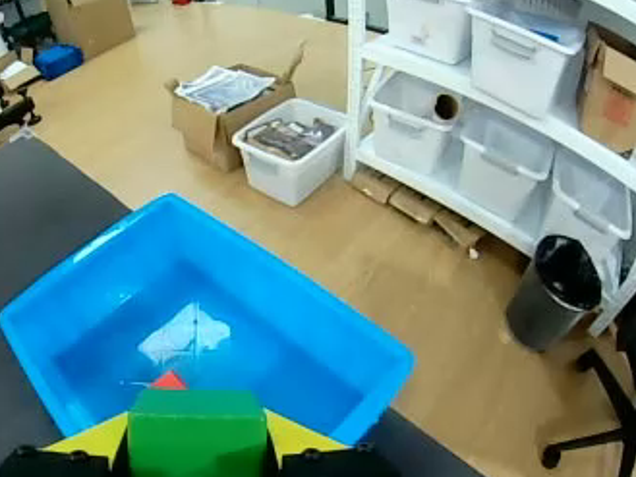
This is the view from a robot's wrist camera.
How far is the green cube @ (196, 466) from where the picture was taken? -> Somewhere near 8.6 centimetres.
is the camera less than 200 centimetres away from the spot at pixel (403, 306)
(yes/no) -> Yes
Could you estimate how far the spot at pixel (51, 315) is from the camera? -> Somewhere near 25.4 centimetres.
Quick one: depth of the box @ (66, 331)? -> Somewhere near 27.2 centimetres.
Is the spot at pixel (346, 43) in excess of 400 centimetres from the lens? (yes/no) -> No
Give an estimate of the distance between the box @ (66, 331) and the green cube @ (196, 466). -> Looks like 25.1 centimetres.
